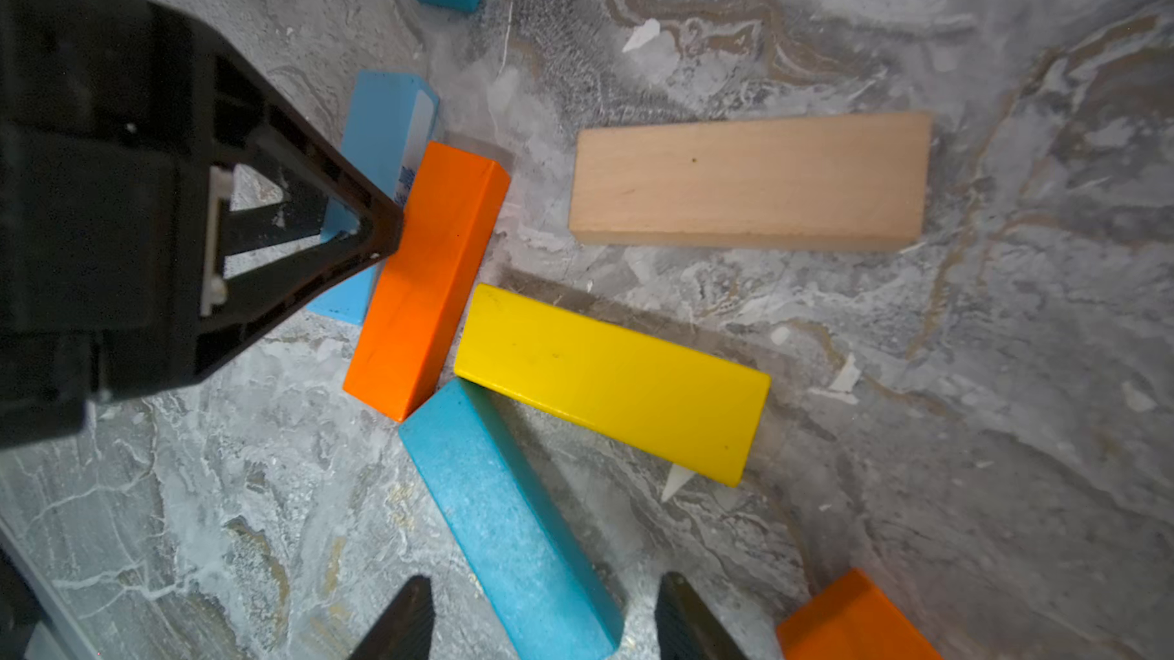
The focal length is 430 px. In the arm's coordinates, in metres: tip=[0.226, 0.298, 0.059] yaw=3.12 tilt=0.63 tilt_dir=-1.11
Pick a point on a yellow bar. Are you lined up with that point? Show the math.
Yellow bar: pixel (658, 395)
Spot straight below the gripper: (599, 535)
Offset right in the image ≈ 0.020 m
Offset up in the image ≈ 0.042 m
Image right, in the arm's axes = (cos(yaw), sin(yaw)) = (cos(3.12), sin(3.12)) = (-1.000, 0.022)
Image up, in the arm's axes = (-sin(yaw), cos(yaw)) = (-0.022, -1.000)
Move = offset right × image right + offset up × image up = 0.020 × (-1.000, 0.022) + 0.042 × (-0.022, -1.000) = (-0.021, -0.042) m
New position = tip + move = (0.226, 0.298) + (-0.021, -0.042) = (0.205, 0.256) m
Length of the move = √((-0.021)² + (-0.042)²) = 0.047 m
Lined up (within 0.02 m)? 0.047 ≥ 0.02, so no
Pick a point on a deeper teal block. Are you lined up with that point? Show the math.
Deeper teal block: pixel (558, 613)
Spot straight below the gripper: (599, 535)
Offset right in the image ≈ -0.010 m
Offset up in the image ≈ -0.018 m
Image right, in the arm's axes = (cos(yaw), sin(yaw)) = (cos(3.12), sin(3.12)) = (-1.000, 0.022)
Image up, in the arm's axes = (-sin(yaw), cos(yaw)) = (-0.022, -1.000)
Move = offset right × image right + offset up × image up = -0.010 × (-1.000, 0.022) + (-0.018) × (-0.022, -1.000) = (0.010, 0.018) m
New position = tip + move = (0.226, 0.298) + (0.010, 0.018) = (0.236, 0.316) m
Length of the move = √(0.010² + 0.018²) = 0.021 m
Lined up (within 0.02 m)? 0.021 ≥ 0.02, so no
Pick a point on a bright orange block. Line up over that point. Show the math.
Bright orange block: pixel (459, 190)
Spot straight below the gripper: (599, 535)
Offset right in the image ≈ -0.045 m
Offset up in the image ≈ 0.107 m
Image right, in the arm's axes = (cos(yaw), sin(yaw)) = (cos(3.12), sin(3.12)) = (-1.000, 0.022)
Image up, in the arm's axes = (-sin(yaw), cos(yaw)) = (-0.022, -1.000)
Move = offset right × image right + offset up × image up = -0.045 × (-1.000, 0.022) + 0.107 × (-0.022, -1.000) = (0.043, -0.108) m
New position = tip + move = (0.226, 0.298) + (0.043, -0.108) = (0.269, 0.190) m
Length of the move = √(0.043² + (-0.108)²) = 0.116 m
Lined up before moving (within 0.02 m)? 0.116 ≥ 0.02, so no
